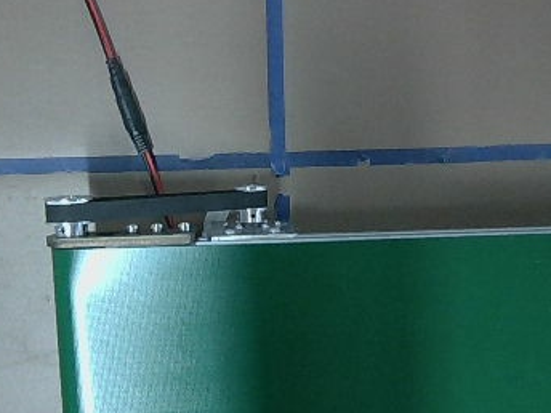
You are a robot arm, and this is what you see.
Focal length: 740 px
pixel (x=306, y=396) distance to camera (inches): 16
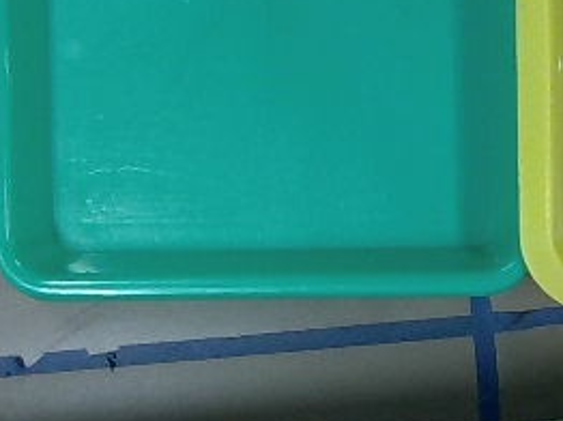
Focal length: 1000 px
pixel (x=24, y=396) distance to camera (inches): 20
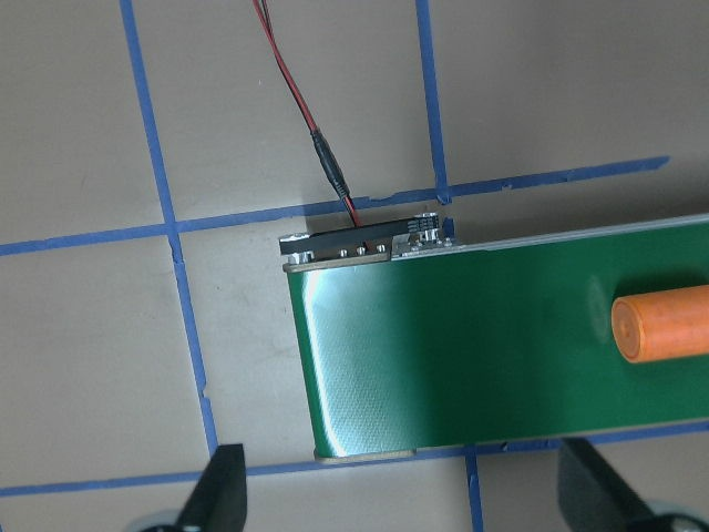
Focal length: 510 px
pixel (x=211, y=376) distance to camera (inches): 19
